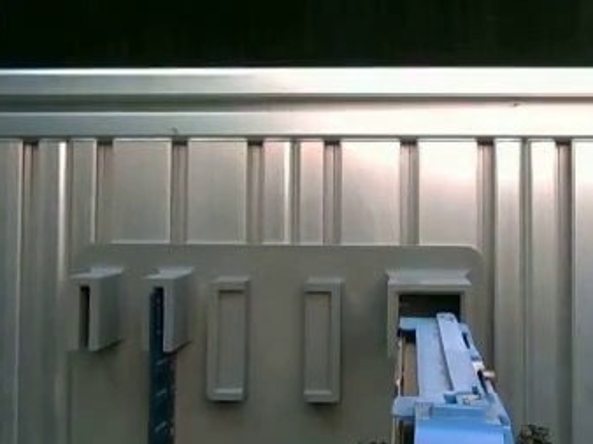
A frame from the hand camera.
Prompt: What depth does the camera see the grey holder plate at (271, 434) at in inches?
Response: roughly 14.1 inches

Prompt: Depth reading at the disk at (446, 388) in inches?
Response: roughly 7.0 inches

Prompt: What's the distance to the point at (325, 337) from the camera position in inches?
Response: roughly 13.6 inches

